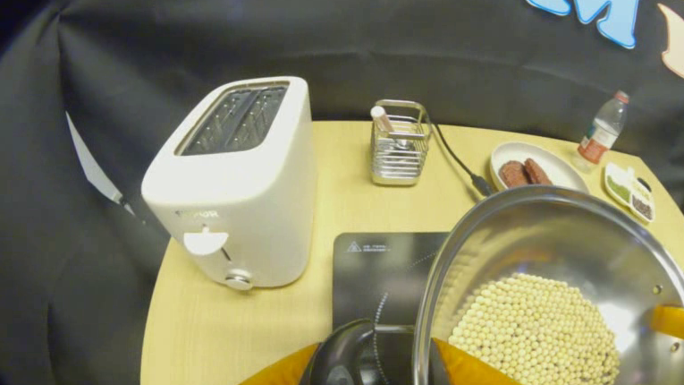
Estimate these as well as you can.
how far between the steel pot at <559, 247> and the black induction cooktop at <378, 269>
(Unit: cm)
The steel pot at <559, 247> and the black induction cooktop at <378, 269> sit about 16.9 centimetres from each other.
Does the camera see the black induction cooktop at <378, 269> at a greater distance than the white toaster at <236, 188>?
yes
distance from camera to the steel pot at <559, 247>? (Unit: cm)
Looking through the camera, the steel pot at <559, 247> is about 18.4 centimetres away.
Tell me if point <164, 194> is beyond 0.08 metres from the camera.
yes
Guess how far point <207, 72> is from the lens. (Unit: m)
From the lens, point <207, 72> is about 0.423 metres away.
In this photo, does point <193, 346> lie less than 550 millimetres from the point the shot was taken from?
yes
